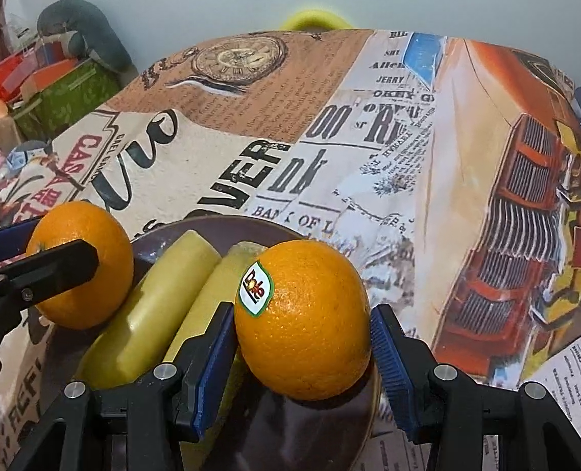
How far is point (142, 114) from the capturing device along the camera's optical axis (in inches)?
13.48

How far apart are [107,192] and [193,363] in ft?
0.808

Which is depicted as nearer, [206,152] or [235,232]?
[235,232]

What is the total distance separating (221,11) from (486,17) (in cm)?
99.2

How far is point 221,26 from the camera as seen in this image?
3.413ft

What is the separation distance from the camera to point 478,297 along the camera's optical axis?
149 millimetres

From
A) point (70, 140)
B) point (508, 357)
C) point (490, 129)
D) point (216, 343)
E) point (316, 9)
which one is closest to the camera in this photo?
point (216, 343)

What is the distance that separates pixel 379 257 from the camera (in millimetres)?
178

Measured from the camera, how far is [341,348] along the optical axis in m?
0.094

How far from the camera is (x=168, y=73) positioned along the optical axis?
37.9cm

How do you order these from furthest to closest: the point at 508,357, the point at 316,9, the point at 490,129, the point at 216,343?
the point at 316,9 > the point at 490,129 > the point at 508,357 > the point at 216,343

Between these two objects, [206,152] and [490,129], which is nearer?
[490,129]

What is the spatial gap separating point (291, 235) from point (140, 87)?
0.370 meters

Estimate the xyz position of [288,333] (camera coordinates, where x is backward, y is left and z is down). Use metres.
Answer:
(-0.093, 0.001, 0.030)

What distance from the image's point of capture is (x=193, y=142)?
30.4cm

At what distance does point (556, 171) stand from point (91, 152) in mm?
499

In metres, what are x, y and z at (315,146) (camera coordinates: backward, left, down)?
(-0.268, -0.022, -0.078)

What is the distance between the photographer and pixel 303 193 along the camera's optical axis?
233 millimetres

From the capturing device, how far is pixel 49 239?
4.84 inches

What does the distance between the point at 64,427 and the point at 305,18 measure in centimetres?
120.8

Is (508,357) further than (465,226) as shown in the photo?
No

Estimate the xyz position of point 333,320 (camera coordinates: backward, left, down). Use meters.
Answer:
(-0.095, -0.013, 0.026)

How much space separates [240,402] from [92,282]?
0.090 metres
